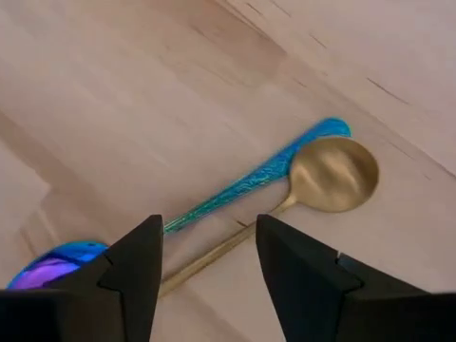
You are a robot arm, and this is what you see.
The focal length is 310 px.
> Which direction should the iridescent spoon at pixel (197, 209) be nudged, right or left, to bring it sideways toward the gold spoon at pixel (332, 178) in the picture?
Options: right | left
right
> Suppose the picture is reflected across a vertical line. Would the gold spoon at pixel (332, 178) then sit to the left or right of the iridescent spoon at pixel (197, 209)?
Options: right | left
left
